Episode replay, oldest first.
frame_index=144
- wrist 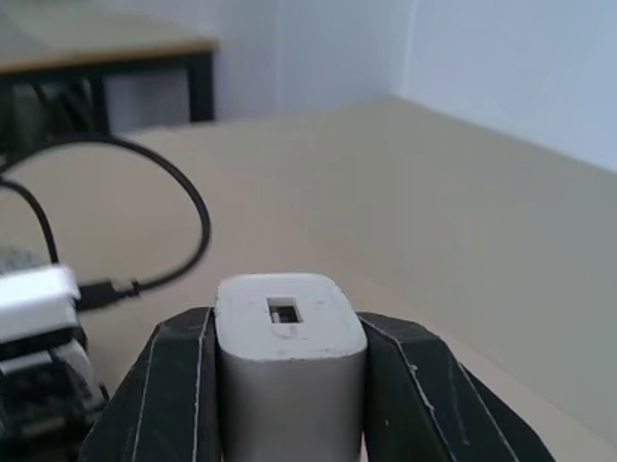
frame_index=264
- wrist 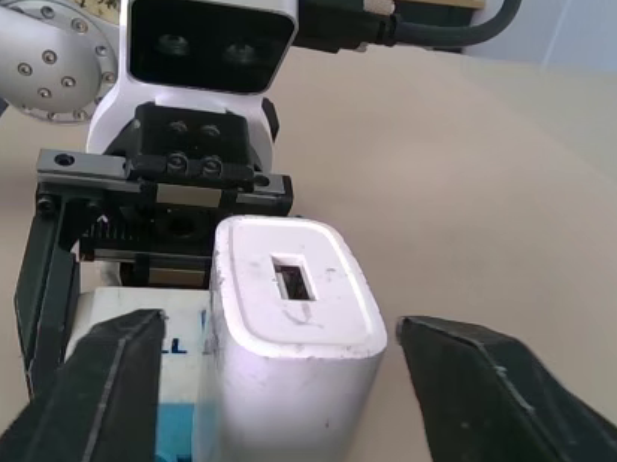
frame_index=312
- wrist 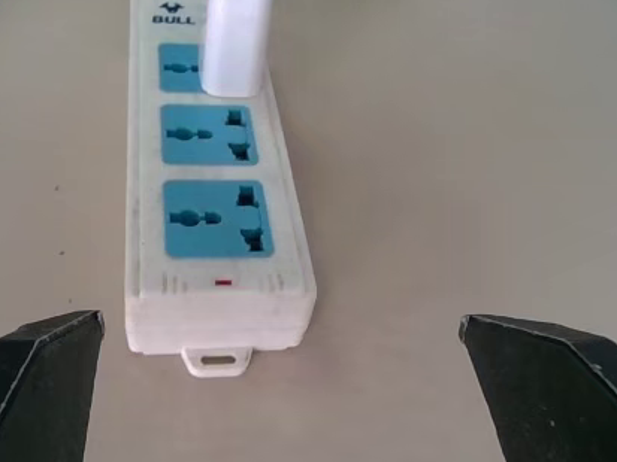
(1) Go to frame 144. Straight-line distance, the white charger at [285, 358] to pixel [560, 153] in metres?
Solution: Looks like 0.78 meters.
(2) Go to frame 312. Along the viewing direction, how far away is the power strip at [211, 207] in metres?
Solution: Its depth is about 0.19 meters.
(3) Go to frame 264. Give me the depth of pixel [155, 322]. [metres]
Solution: It's 0.10 meters away.
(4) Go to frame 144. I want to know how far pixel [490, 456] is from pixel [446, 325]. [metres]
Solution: Looks like 0.39 meters.
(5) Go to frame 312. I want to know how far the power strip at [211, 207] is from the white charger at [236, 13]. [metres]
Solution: Approximately 0.07 meters.
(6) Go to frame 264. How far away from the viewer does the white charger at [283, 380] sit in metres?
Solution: 0.08 meters, roughly.
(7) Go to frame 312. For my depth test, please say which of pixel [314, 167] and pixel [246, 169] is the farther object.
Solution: My answer is pixel [314, 167].
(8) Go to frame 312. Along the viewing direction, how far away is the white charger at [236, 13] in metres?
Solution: The white charger at [236, 13] sits about 0.21 meters away.
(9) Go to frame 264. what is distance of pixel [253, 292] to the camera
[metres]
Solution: I'd estimate 0.09 meters.
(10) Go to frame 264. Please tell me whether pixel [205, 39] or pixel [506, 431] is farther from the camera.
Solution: Pixel [205, 39] is the farther one.
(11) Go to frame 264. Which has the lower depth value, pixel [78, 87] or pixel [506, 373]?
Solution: Looks like pixel [506, 373].
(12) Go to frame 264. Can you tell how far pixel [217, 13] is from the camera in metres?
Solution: 0.14 meters, roughly.
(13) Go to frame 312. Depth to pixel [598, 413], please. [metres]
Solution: It's 0.07 meters away.
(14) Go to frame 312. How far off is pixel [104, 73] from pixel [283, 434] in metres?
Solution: Around 0.19 meters, point to point.
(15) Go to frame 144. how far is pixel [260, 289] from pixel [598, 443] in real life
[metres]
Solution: About 0.32 meters.
